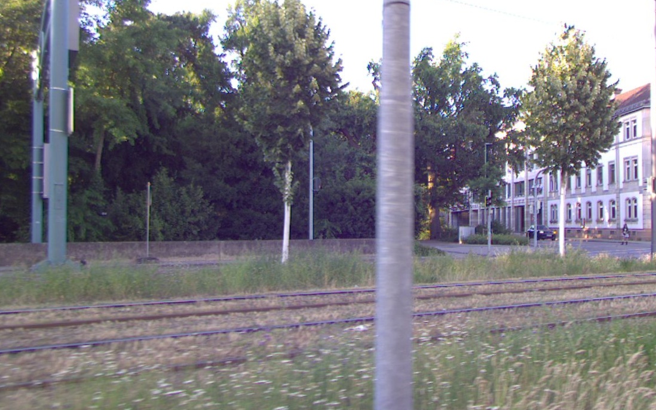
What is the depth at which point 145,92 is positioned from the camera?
1103 inches

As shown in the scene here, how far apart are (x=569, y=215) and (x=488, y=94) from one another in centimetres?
2442

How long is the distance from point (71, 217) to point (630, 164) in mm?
50620

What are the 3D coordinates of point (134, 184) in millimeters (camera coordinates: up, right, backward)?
(884, -8972, -28164)

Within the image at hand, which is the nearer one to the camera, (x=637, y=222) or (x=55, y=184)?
(x=55, y=184)

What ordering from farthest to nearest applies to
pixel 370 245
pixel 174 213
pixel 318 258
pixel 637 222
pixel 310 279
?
pixel 637 222, pixel 174 213, pixel 318 258, pixel 310 279, pixel 370 245

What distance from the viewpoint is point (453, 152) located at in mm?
54597

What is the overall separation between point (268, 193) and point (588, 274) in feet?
53.6

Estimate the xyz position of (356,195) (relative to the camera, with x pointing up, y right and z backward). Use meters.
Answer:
(0.44, 1.44, -29.16)

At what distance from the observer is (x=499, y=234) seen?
43443 mm

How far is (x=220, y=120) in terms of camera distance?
93.9 feet

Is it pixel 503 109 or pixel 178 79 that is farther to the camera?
pixel 503 109

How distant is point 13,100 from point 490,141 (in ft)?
154

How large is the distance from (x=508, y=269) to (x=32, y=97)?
1794 cm

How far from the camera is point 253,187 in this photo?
90.1 feet

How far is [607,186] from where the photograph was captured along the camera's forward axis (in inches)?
2331

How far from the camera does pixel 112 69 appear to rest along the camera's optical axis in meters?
25.7

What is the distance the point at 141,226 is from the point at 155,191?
2.60m

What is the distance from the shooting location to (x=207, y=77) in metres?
50.1

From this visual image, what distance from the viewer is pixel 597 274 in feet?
45.3

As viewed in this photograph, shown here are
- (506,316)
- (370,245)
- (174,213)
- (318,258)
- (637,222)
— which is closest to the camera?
(370,245)

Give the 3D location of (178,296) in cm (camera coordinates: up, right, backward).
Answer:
(-145, -245, -993)

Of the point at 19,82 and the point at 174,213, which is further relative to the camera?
the point at 19,82
